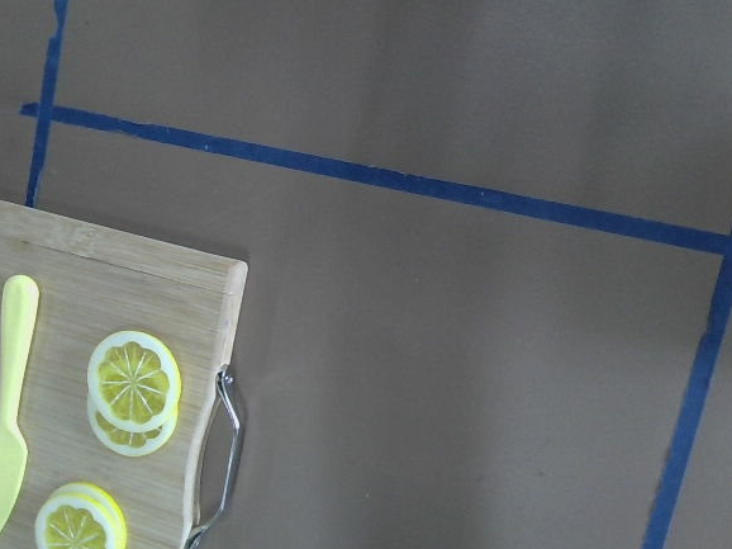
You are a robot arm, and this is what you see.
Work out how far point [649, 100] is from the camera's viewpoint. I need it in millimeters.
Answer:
291 mm
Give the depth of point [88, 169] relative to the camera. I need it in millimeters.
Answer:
362 mm
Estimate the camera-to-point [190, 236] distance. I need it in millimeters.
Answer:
350 mm
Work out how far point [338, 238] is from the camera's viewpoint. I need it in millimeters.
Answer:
331 mm
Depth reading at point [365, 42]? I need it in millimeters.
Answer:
319 mm
